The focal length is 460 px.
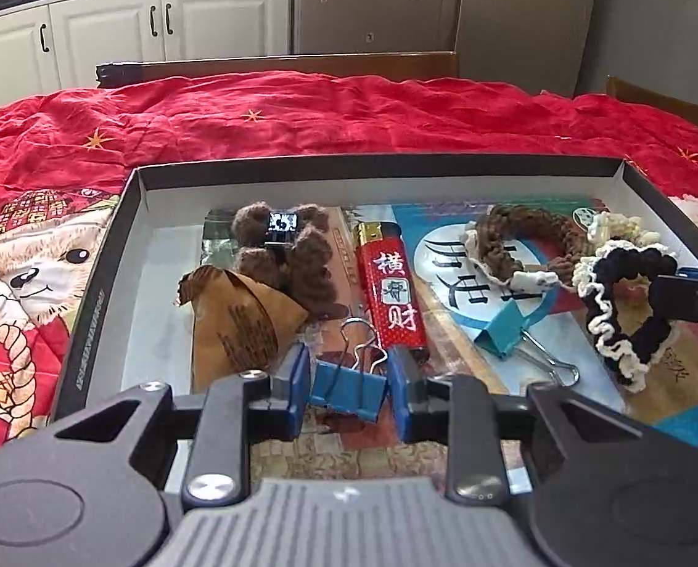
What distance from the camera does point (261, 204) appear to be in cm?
20.8

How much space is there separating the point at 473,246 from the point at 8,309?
9.75 inches

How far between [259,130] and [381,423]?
0.253 m

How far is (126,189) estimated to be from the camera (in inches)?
8.18

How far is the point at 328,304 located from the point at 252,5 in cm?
150.3

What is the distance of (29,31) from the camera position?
1202 mm

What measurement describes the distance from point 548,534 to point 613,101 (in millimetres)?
572

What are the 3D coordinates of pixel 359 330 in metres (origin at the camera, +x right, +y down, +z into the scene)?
(0.005, 0.020, 0.199)

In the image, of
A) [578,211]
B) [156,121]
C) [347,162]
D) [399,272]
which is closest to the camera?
[399,272]

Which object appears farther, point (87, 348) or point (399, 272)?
point (399, 272)

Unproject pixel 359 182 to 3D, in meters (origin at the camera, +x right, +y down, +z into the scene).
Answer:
(0.006, -0.057, 0.254)

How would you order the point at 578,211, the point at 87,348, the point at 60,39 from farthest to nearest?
the point at 60,39 > the point at 578,211 > the point at 87,348

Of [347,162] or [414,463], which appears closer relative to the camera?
[414,463]

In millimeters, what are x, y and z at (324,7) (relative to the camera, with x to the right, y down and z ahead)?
(-66, -735, 1068)

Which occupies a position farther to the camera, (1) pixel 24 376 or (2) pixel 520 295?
(2) pixel 520 295

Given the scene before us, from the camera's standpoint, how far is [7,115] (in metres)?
0.355

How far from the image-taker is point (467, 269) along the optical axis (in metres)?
0.232

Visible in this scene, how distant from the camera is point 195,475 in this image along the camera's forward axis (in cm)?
6.5

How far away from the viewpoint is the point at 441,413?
3.88 inches

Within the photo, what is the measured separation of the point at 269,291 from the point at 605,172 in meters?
0.249

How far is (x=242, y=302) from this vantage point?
0.155m

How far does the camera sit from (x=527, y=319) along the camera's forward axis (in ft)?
0.678

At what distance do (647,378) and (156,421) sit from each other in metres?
0.206
